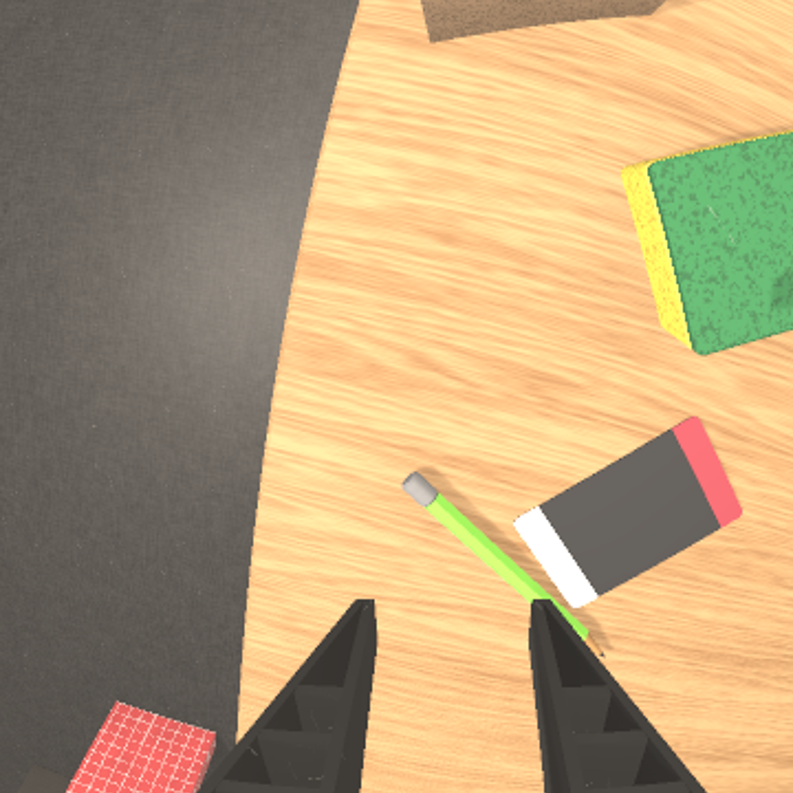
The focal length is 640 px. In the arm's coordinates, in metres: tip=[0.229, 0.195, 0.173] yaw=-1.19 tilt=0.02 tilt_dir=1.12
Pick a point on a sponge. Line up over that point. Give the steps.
Sponge: at (778, 230)
Spot straight below the gripper: (459, 366)
Error right in the image ≈ 0.098 m
Error up in the image ≈ 0.058 m
Image right, in the arm's axes = (cos(yaw), sin(yaw)) = (cos(-1.19), sin(-1.19)) = (0.372, -0.928)
Image up, in the arm's axes = (-sin(yaw), cos(yaw)) = (0.928, 0.372)
Move = error right · image right + error up · image up = 0.098 · (0.372, -0.928) + 0.058 · (0.928, 0.372) = (0.090, -0.069) m
New position = tip + move = (0.229, 0.195) + (0.090, -0.069) = (0.319, 0.126) m
Distance to move = √(0.090² + (-0.069)²) = 0.113 m
Lined up already (within 0.02 m)? 0.113 ≥ 0.02, so no
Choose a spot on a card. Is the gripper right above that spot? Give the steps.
Card: at (631, 514)
Spot straight below the gripper: (459, 366)
Error right in the image ≈ 0.070 m
Error up in the image ≈ -0.061 m
Image right, in the arm's axes = (cos(yaw), sin(yaw)) = (cos(-1.19), sin(-1.19)) = (0.372, -0.928)
Image up, in the arm's axes = (-sin(yaw), cos(yaw)) = (0.928, 0.372)
Move = error right · image right + error up · image up = 0.070 · (0.372, -0.928) + (-0.061) · (0.928, 0.372) = (-0.031, -0.088) m
New position = tip + move = (0.229, 0.195) + (-0.031, -0.088) = (0.198, 0.107) m
Distance to move = √((-0.031)² + (-0.088)²) = 0.093 m
Lined up (within 0.02 m)? 0.093 ≥ 0.02, so no
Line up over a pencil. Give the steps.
Pencil: at (485, 549)
Spot straight below the gripper: (459, 366)
Error right in the image ≈ 0.011 m
Error up in the image ≈ -0.073 m
Image right, in the arm's axes = (cos(yaw), sin(yaw)) = (cos(-1.19), sin(-1.19)) = (0.372, -0.928)
Image up, in the arm's axes = (-sin(yaw), cos(yaw)) = (0.928, 0.372)
Move = error right · image right + error up · image up = 0.011 · (0.372, -0.928) + (-0.073) · (0.928, 0.372) = (-0.064, -0.037) m
New position = tip + move = (0.229, 0.195) + (-0.064, -0.037) = (0.165, 0.158) m
Distance to move = √((-0.064)² + (-0.037)²) = 0.074 m
Lined up already (within 0.02 m)? 0.074 ≥ 0.02, so no
